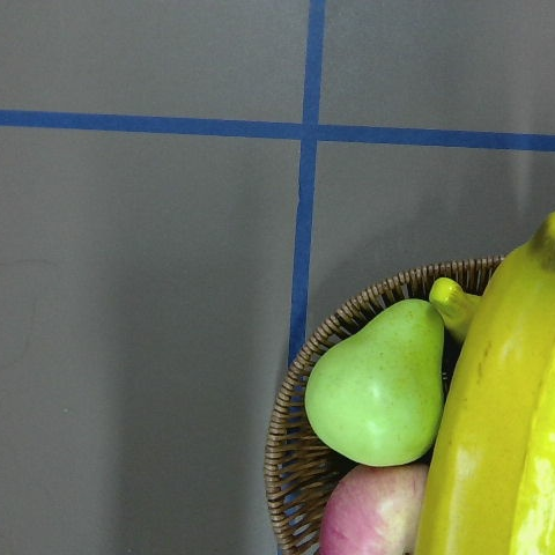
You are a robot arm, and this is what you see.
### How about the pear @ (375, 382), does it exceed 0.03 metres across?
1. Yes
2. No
1

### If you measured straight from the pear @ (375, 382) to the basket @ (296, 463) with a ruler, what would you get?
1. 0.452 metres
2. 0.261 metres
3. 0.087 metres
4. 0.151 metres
3

